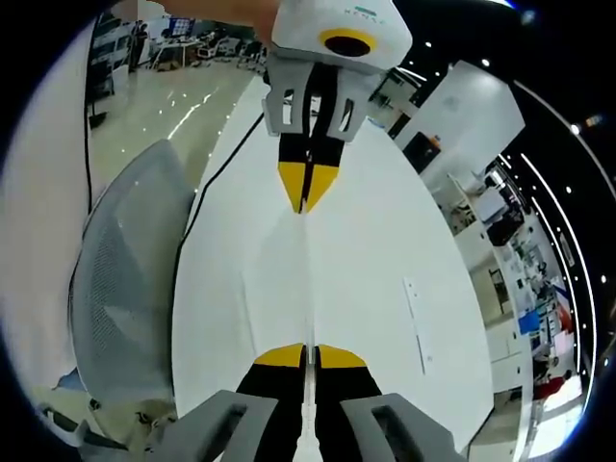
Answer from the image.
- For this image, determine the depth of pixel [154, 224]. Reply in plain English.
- It's about 31.8 cm away.
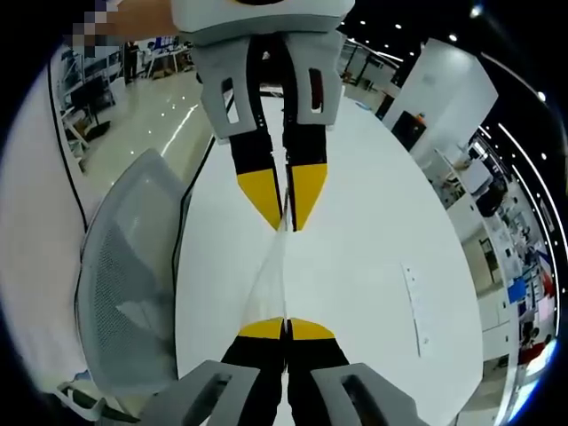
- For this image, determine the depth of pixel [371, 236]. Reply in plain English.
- It's about 49.7 cm away.
